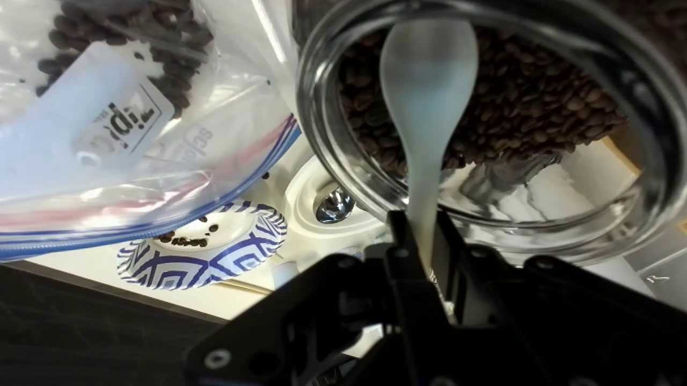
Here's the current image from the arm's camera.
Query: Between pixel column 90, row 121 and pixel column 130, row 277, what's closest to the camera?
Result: pixel column 90, row 121
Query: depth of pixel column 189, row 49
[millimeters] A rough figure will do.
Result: about 227 mm
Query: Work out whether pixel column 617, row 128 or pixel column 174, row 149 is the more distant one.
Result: pixel column 617, row 128
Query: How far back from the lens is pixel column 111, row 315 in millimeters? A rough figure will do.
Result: about 2363 mm
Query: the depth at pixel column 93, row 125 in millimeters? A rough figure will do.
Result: about 161 mm
